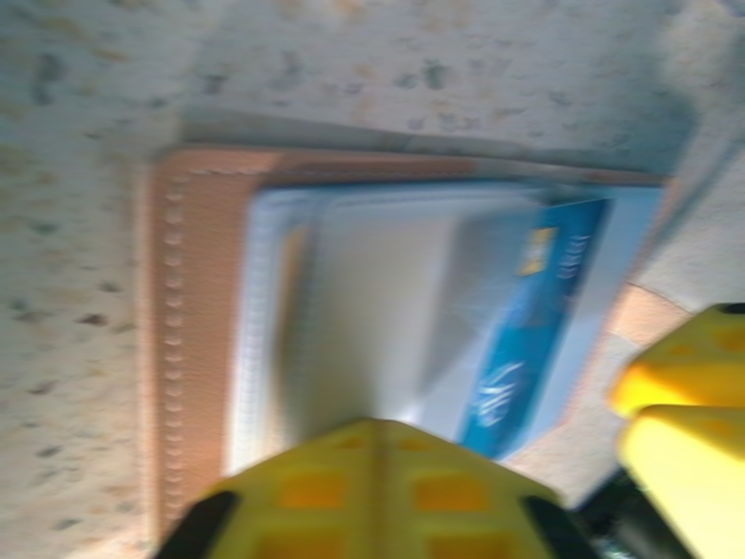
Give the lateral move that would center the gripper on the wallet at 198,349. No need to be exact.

Estimate: 3 cm left.

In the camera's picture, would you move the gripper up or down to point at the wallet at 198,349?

Up, in the camera frame.

